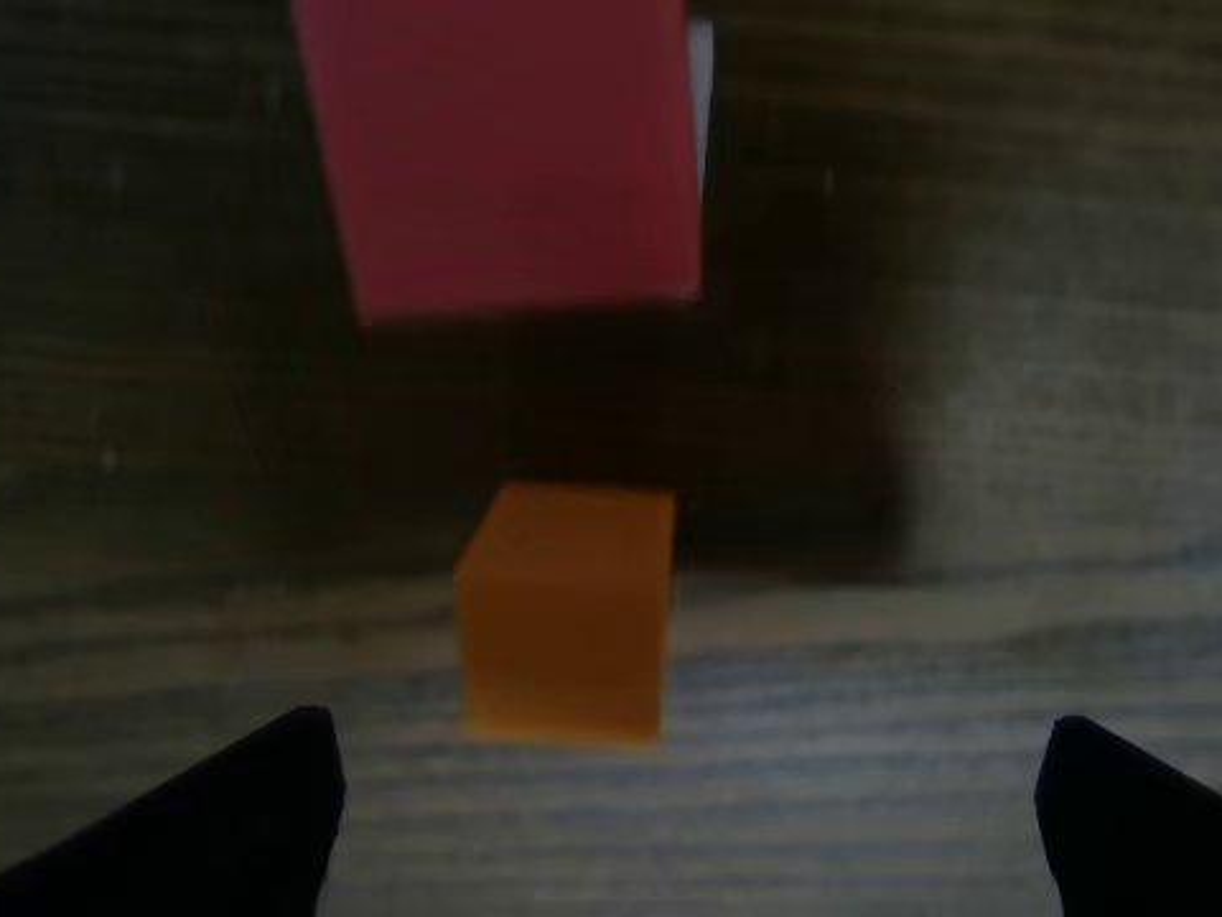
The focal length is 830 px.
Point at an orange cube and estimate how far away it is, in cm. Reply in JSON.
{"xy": [566, 612], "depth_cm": 10.0}
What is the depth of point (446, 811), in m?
0.147
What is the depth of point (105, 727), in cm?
14.2
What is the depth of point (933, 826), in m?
0.145
